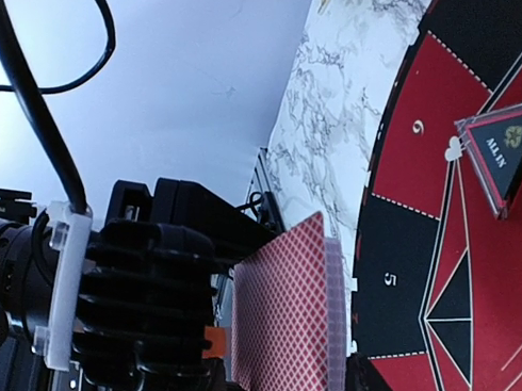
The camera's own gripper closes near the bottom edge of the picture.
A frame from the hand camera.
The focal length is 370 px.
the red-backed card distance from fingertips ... 3 centimetres
